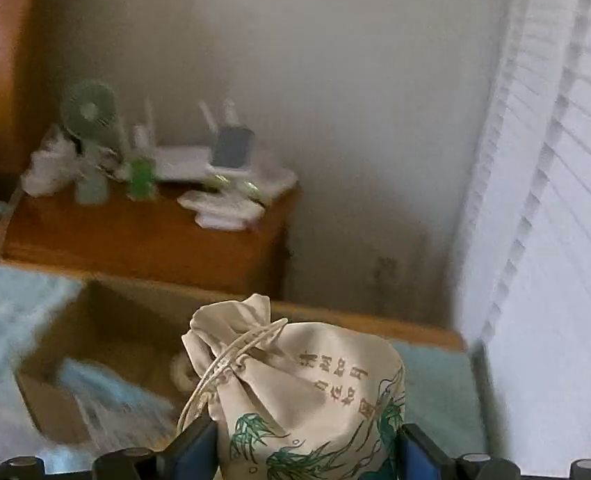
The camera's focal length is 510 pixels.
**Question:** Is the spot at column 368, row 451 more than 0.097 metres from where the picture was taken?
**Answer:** Yes.

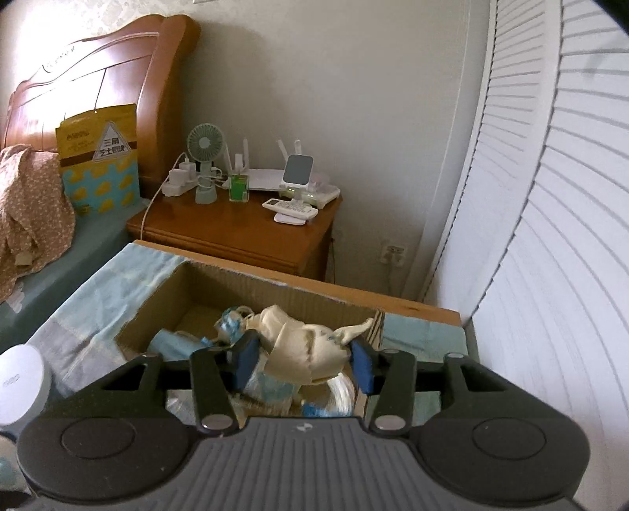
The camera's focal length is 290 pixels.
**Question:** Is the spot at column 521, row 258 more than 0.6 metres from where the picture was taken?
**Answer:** No.

